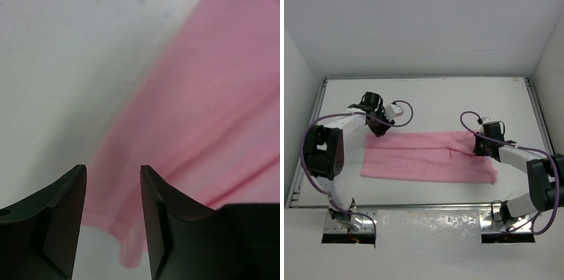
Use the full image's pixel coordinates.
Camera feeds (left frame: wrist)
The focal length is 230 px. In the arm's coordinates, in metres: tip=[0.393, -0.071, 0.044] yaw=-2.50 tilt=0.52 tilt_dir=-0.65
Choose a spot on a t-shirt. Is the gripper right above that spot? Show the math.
T-shirt: at (226, 118)
Going straight down, the gripper lands at: (122, 147)
Error right in the picture ≈ 0.075 m
Error up in the picture ≈ 0.027 m
Picture right, in the arm's axes = (cos(yaw), sin(yaw)) = (cos(-2.50), sin(-2.50)) = (-0.801, -0.598)
Picture up, in the arm's axes = (-sin(yaw), cos(yaw)) = (0.598, -0.801)
Move = error right · picture right + error up · picture up = 0.075 · (-0.801, -0.598) + 0.027 · (0.598, -0.801) = (-0.044, -0.066) m
Goal = tip + move = (0.393, -0.071) + (-0.044, -0.066) = (0.349, -0.137) m
Distance to move = √((-0.044)² + (-0.066)²) = 0.079 m
Lined up (within 0.02 m)? 0.079 ≥ 0.02, so no
